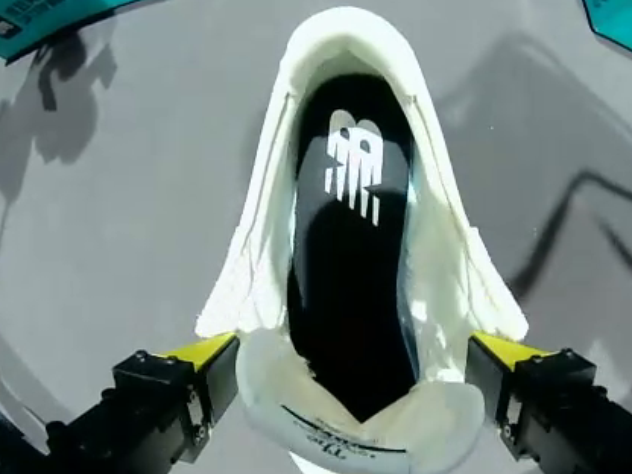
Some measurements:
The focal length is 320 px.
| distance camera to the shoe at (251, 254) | 12.2 centimetres |
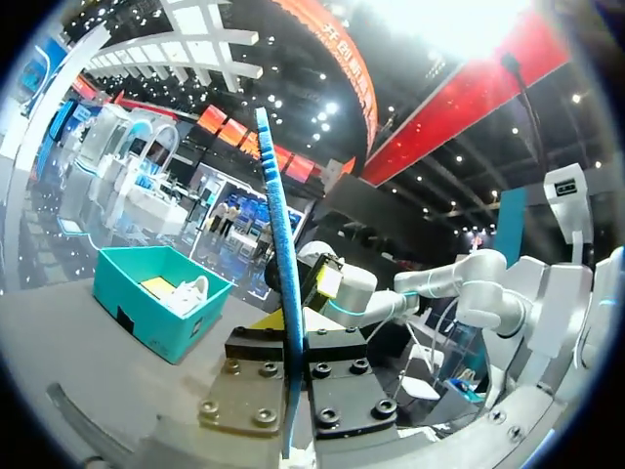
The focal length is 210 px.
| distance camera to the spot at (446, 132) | 293.6 centimetres |
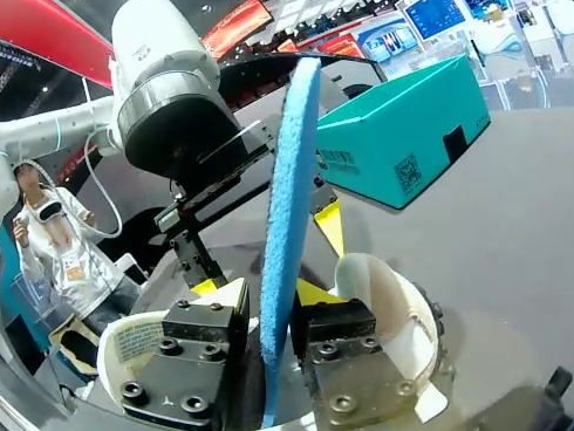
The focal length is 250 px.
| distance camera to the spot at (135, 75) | 16.1 centimetres |
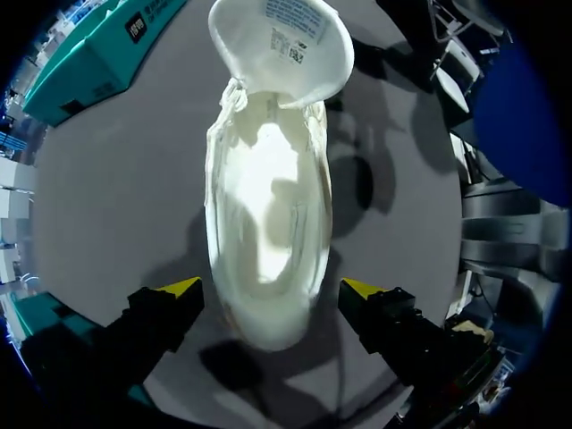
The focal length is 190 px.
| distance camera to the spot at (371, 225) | 21.2 centimetres |
